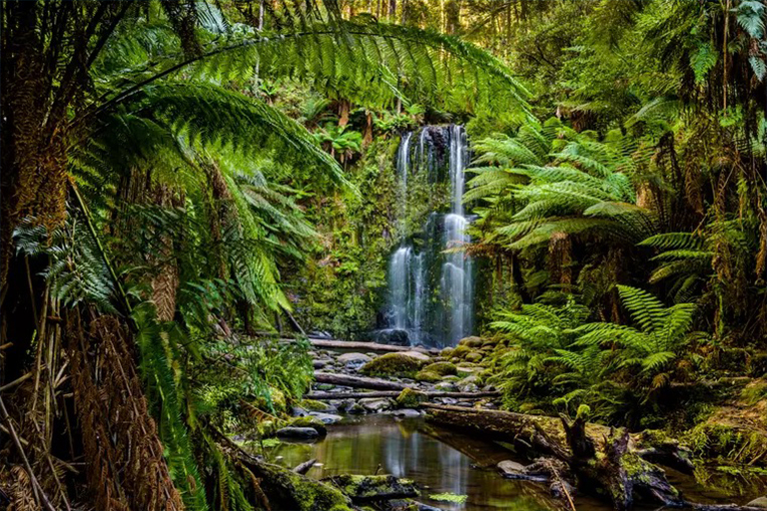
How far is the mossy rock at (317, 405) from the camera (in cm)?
519.9
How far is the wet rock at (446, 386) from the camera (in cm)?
633.4
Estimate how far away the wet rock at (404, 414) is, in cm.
521.5
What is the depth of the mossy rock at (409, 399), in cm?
555.5
